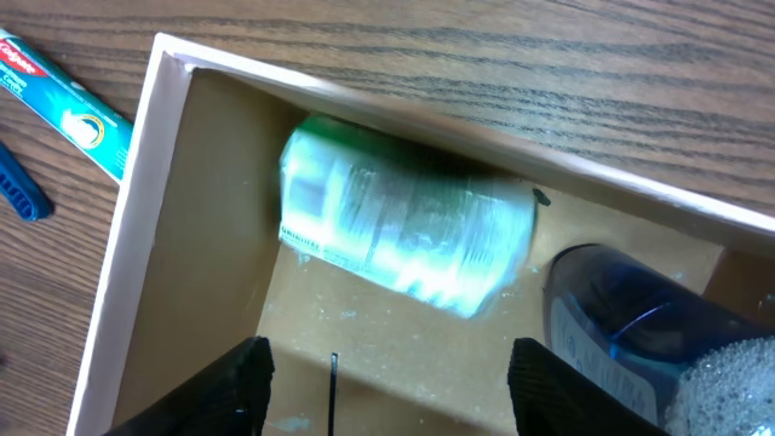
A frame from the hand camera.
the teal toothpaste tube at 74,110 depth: 6.9 inches
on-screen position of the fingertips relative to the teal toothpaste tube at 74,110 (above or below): Below
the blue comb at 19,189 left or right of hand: Left
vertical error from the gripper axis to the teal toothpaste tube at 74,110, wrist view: 1.6 inches up
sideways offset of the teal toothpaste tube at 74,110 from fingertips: 5.5 inches to the left
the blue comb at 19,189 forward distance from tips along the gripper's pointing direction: 4.2 inches
